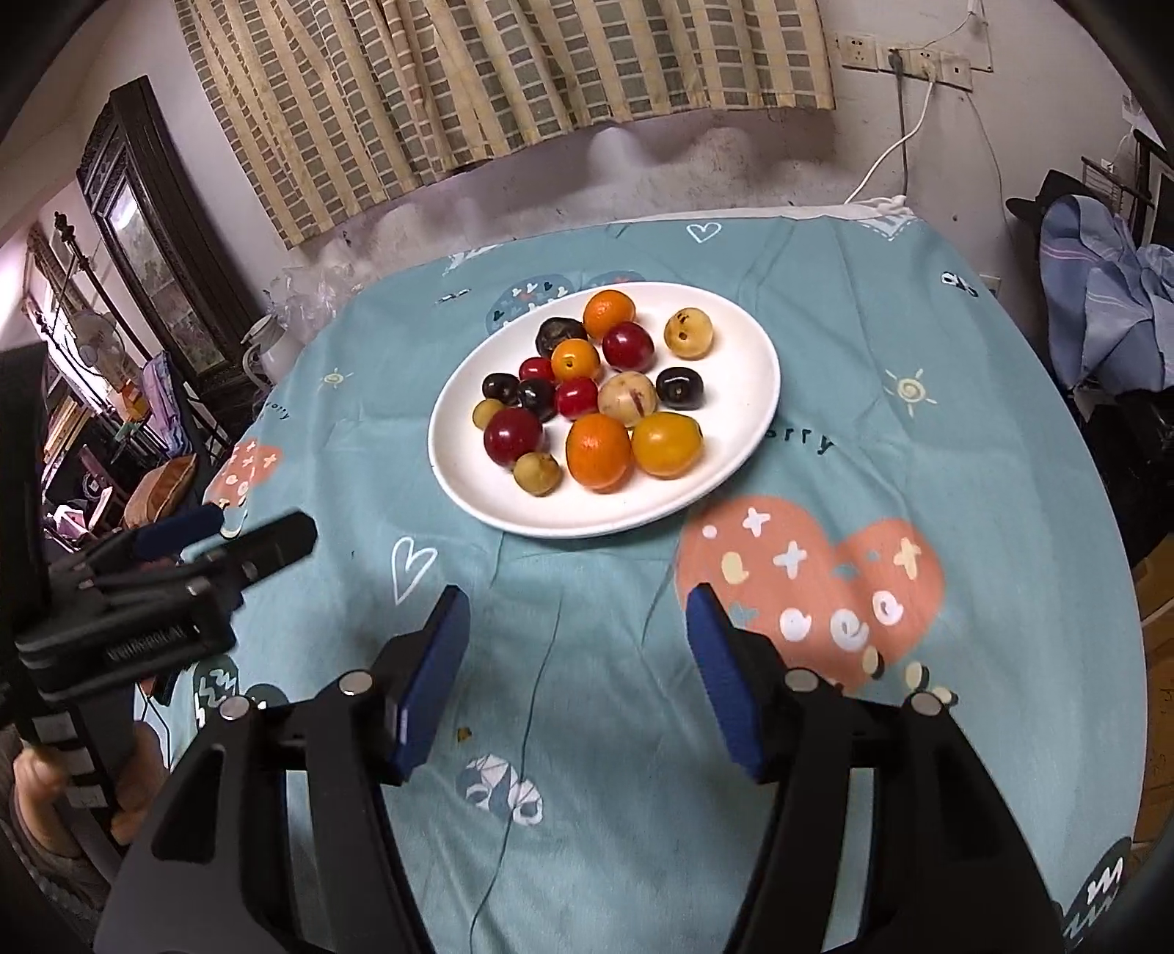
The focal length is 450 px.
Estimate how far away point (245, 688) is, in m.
0.265
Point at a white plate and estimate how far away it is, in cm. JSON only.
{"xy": [739, 372], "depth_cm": 29.8}
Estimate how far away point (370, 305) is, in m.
0.625
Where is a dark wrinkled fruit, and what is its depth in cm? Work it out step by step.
Position in the image: (679, 385)
Edges: (656, 388), (703, 388)
Size in the image = 703 - 656 = 47 px
Real size ≈ 3.2 cm
Depth = focal length · real size / size in the image = 450 · 3.2 / 47 = 30.6 cm
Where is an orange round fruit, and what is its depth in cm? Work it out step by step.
Position in the image: (596, 442)
Edges: (599, 413), (599, 491)
Size in the image = 491 - 413 = 78 px
Real size ≈ 4.6 cm
Depth = focal length · real size / size in the image = 450 · 4.6 / 78 = 26.5 cm
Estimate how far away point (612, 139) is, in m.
0.792
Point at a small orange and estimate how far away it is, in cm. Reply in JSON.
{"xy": [609, 306], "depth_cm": 34.6}
